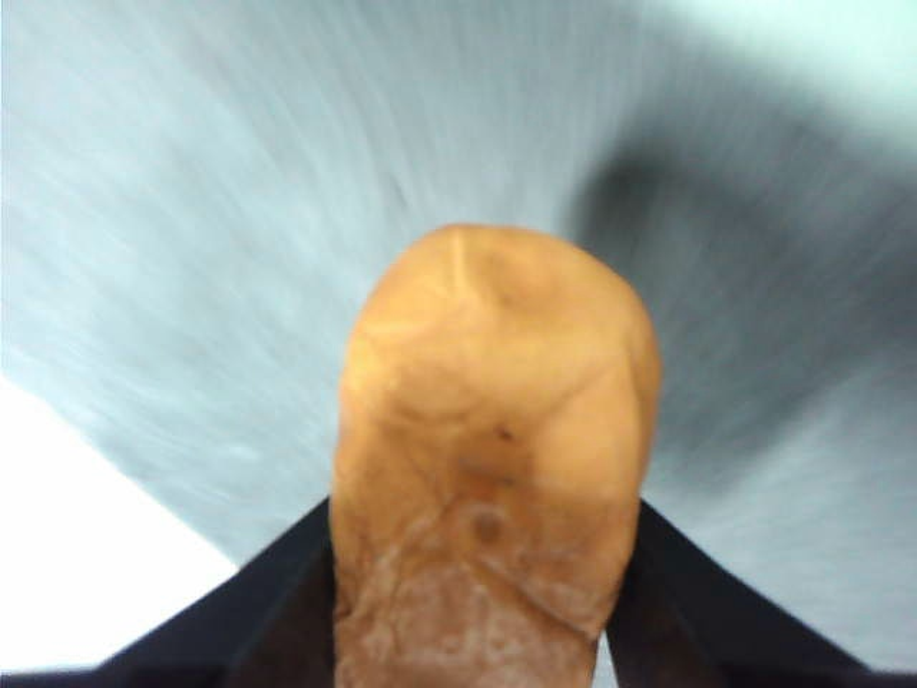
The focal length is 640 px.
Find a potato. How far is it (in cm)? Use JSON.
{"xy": [495, 459], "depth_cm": 8.0}
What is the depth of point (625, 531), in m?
0.085
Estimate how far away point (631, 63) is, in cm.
14.5
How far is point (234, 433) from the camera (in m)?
0.217
